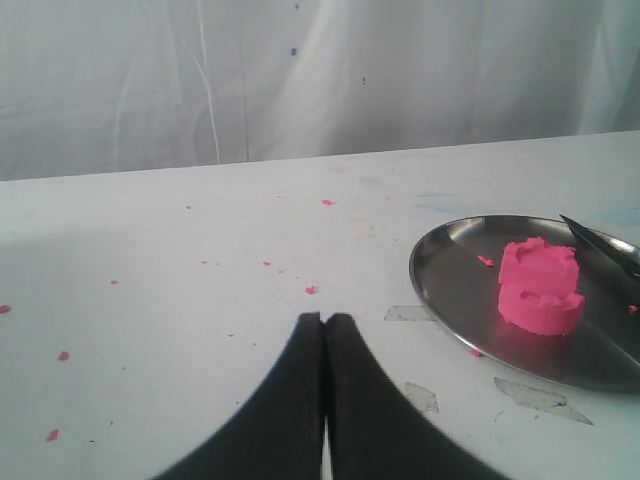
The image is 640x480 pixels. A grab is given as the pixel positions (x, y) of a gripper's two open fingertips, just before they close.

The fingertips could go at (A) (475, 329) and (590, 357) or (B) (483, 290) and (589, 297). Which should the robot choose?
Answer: B

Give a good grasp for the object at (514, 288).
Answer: [[483, 288], [588, 298]]

